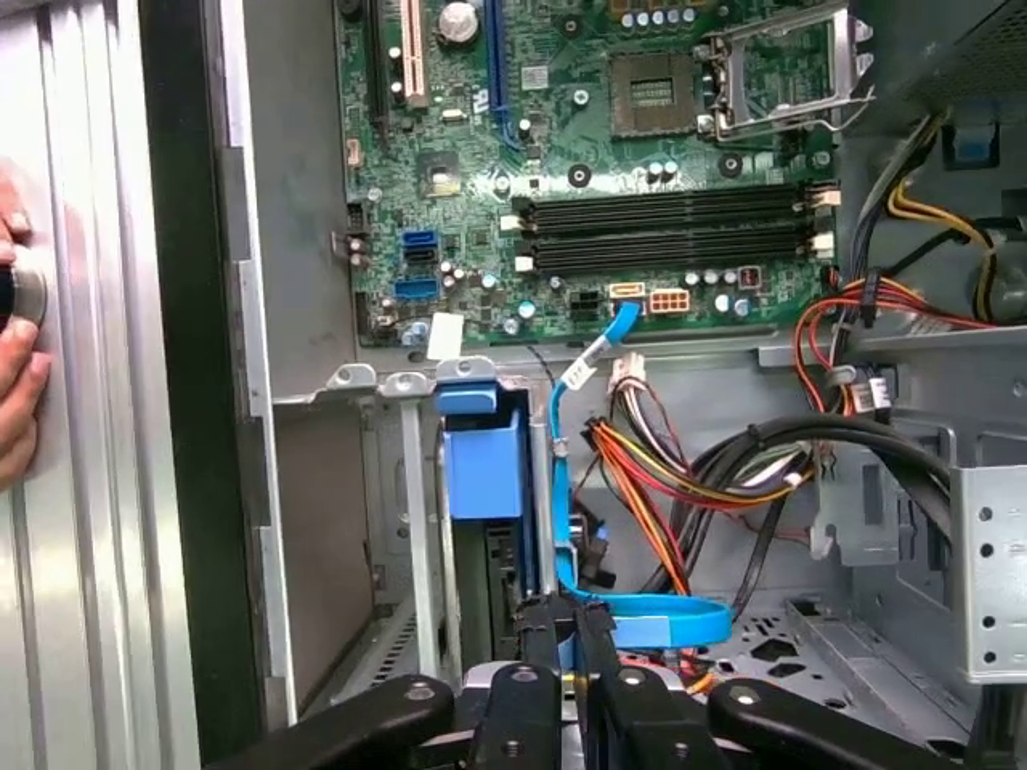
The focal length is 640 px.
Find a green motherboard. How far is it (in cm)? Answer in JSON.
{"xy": [539, 183], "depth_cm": 32.3}
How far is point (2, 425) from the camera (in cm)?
34.4
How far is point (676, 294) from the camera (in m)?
0.310
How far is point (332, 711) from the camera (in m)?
0.102
